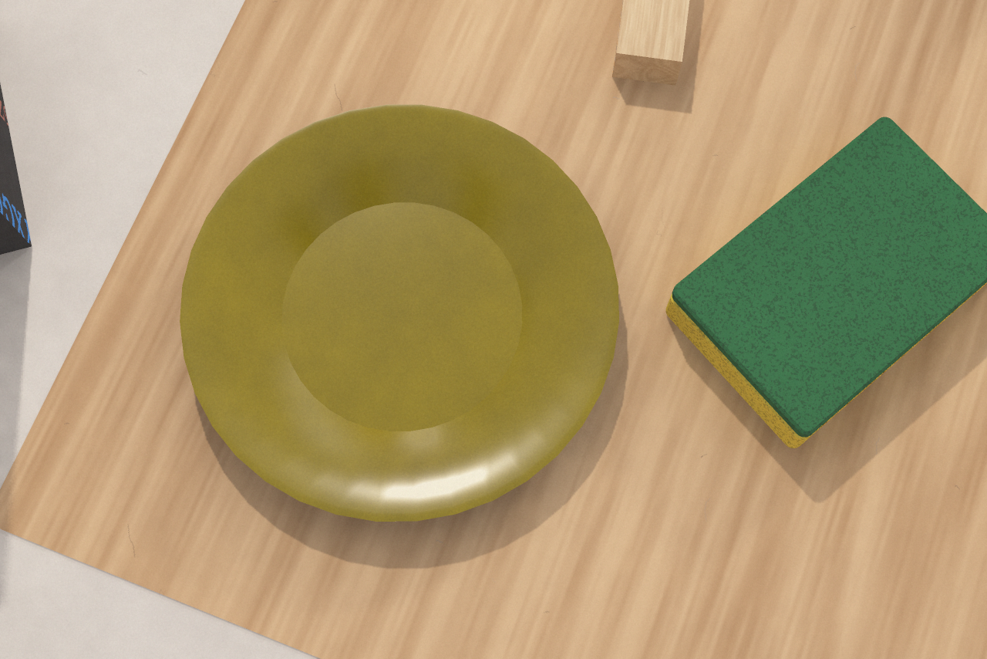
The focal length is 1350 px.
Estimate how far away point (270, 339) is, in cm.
49.0
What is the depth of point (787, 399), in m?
0.465
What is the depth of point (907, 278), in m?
0.478
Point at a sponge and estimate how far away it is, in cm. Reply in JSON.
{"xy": [836, 281], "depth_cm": 47.8}
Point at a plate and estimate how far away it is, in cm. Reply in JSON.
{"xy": [399, 312], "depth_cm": 49.6}
